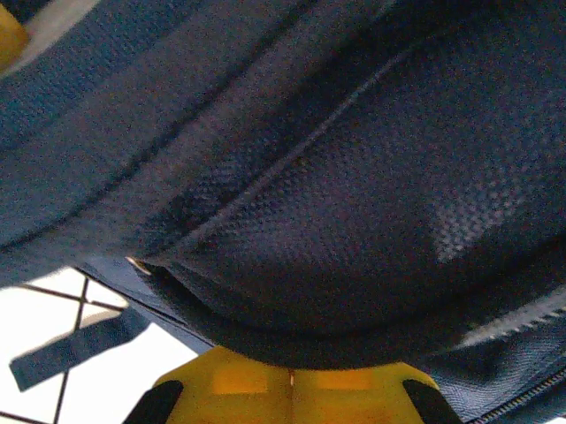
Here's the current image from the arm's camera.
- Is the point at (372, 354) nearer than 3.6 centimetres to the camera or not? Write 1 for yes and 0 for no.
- 0
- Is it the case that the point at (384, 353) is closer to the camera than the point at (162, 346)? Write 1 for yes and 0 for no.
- 1
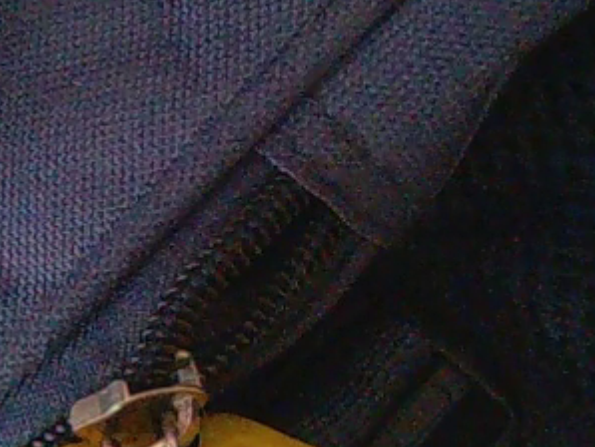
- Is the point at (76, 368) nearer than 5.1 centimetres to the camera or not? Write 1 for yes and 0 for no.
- 0
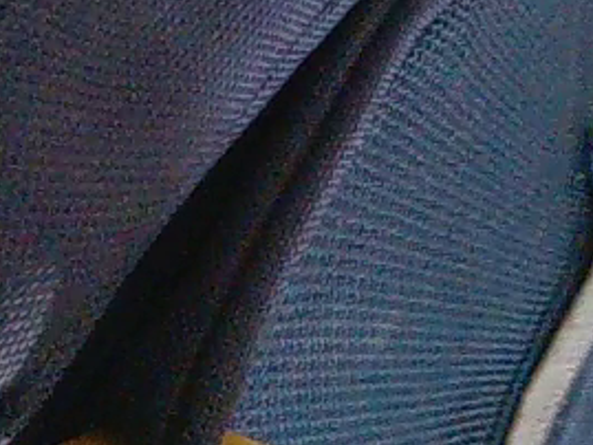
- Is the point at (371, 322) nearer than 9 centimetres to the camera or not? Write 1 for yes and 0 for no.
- 0
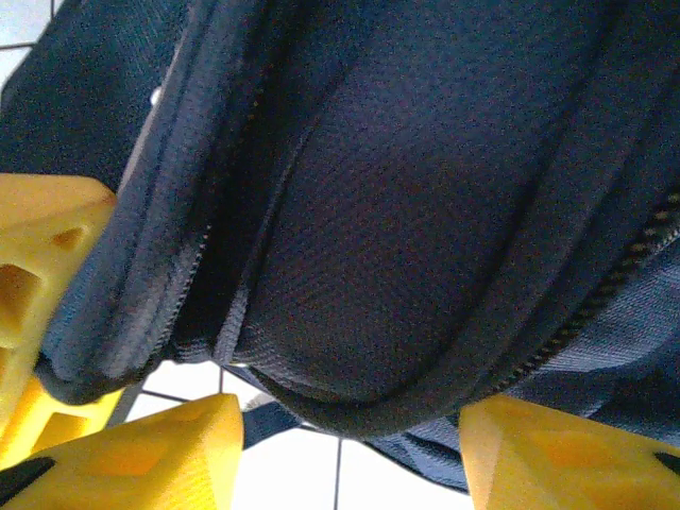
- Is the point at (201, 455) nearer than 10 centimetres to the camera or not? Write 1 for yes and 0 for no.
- 1
